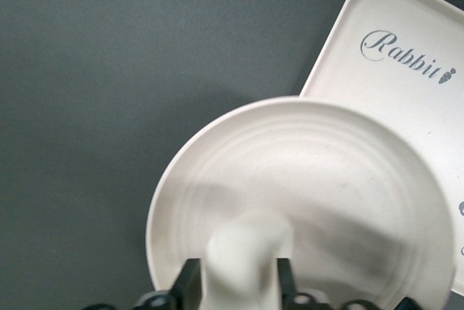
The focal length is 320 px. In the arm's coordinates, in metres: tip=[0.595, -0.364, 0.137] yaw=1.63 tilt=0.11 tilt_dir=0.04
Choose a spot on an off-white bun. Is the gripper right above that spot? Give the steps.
Off-white bun: pixel (244, 248)
Going straight down, the gripper lands at: (240, 272)
Error right in the image: about 0.001 m
Error up in the image: about 0.008 m
Image right, in the arm's axes = (cos(yaw), sin(yaw)) = (cos(1.63), sin(1.63)) = (-0.059, 0.998)
Image up, in the arm's axes = (-sin(yaw), cos(yaw)) = (-0.998, -0.059)
Move = error right * image right + error up * image up = 0.001 * (-0.059, 0.998) + 0.008 * (-0.998, -0.059) = (-0.008, 0.001) m
Goal = tip + move = (0.595, -0.364) + (-0.008, 0.001) = (0.587, -0.363) m
Distance to move = sqrt((-0.008)^2 + 0.001^2) = 0.008 m
Lined up (within 0.02 m)? 0.008 < 0.02, so yes
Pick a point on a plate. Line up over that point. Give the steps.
Plate: pixel (337, 183)
Going straight down, the gripper lands at: (240, 272)
Error right in the image: about 0.065 m
Error up in the image: about 0.040 m
Image right, in the arm's axes = (cos(yaw), sin(yaw)) = (cos(1.63), sin(1.63)) = (-0.059, 0.998)
Image up, in the arm's axes = (-sin(yaw), cos(yaw)) = (-0.998, -0.059)
Move = error right * image right + error up * image up = 0.065 * (-0.059, 0.998) + 0.040 * (-0.998, -0.059) = (-0.044, 0.063) m
Goal = tip + move = (0.595, -0.364) + (-0.044, 0.063) = (0.551, -0.301) m
Distance to move = sqrt((-0.044)^2 + 0.063^2) = 0.077 m
Lined up before moving (within 0.02 m)? 0.077 >= 0.02, so no
